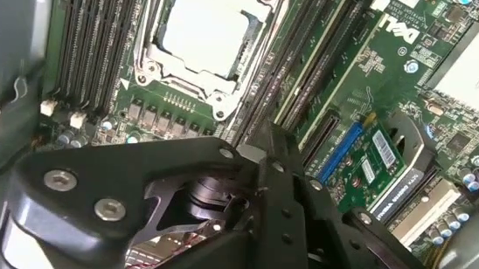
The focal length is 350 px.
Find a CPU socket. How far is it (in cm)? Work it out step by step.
Position in the image: (213, 15)
Endpoints: (141, 18), (270, 46)
Span in the image = √((270 − 141)² + (46 − 18)²) = 132 px
Actual span ≈ 7.8 cm
Distance = focal length × actual span ÷ span in the image = 350 × 7.8 ÷ 132 = 20.7 cm
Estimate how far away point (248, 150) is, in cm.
14.1
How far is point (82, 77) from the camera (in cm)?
22.7
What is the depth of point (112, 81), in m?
0.228
